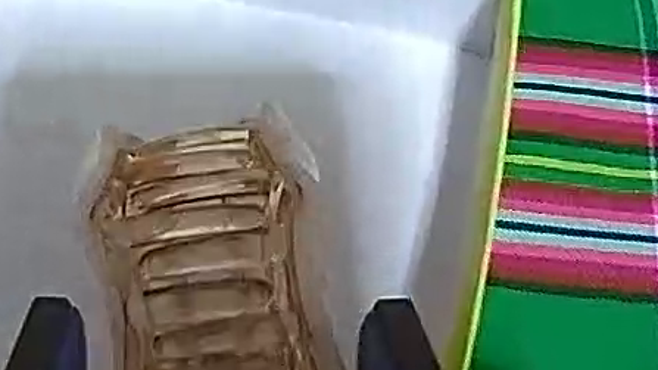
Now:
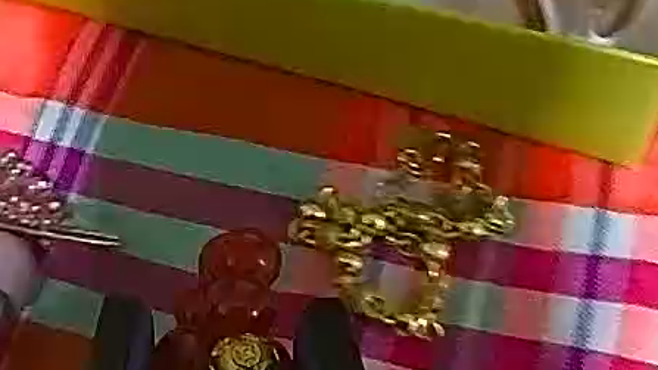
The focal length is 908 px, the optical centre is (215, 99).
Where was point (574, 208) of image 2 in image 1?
out of view
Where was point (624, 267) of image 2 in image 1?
out of view
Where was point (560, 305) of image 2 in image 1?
out of view
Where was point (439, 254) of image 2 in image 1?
out of view
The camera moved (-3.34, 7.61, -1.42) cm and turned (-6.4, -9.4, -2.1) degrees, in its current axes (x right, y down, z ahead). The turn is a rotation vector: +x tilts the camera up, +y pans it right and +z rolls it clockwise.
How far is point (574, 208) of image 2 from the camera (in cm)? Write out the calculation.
In image 1: out of view, so can't triangulate
Depth by eye ≈ 14.7 cm
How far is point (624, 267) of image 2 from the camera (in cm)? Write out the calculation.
In image 1: out of view, so can't triangulate
Depth by eye ≈ 14.0 cm
